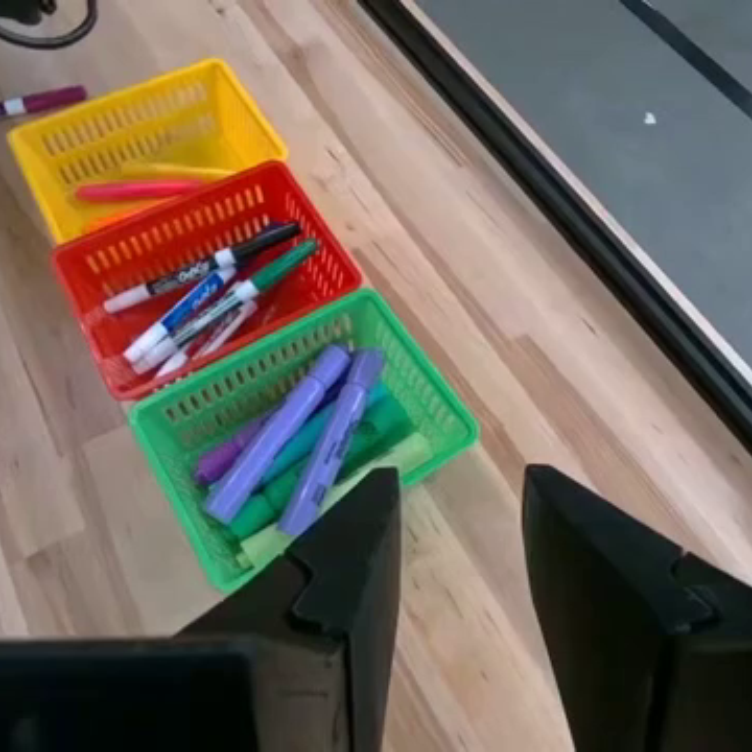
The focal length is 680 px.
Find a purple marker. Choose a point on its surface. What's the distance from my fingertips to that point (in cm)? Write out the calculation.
Where the fingertips would meet: pixel (468, 490), depth ≈ 10.9 cm
Purple marker: pixel (226, 500), depth ≈ 35.1 cm
Forward = object depth − fingertip depth = 35.1 − 10.9 = 24.2 cm
Right of the fingertips ≈ -10.2 cm
Down from the fingertips ≈ 4.6 cm
Straight-line distance = √(forward² + right² + down²) = √(24.2² + (-10.2)² + 4.6²) = 26.7 cm
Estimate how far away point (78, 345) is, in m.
0.43
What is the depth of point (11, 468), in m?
0.39
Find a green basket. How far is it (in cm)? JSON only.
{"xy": [203, 408], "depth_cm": 37.7}
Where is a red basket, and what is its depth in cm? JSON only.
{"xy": [178, 230], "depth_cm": 42.6}
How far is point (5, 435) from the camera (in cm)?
40.0
